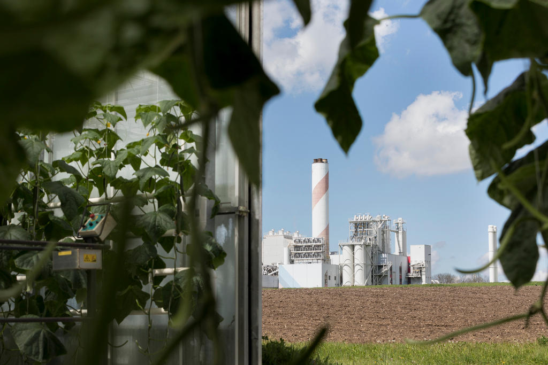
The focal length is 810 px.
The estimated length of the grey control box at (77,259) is 27 cm.
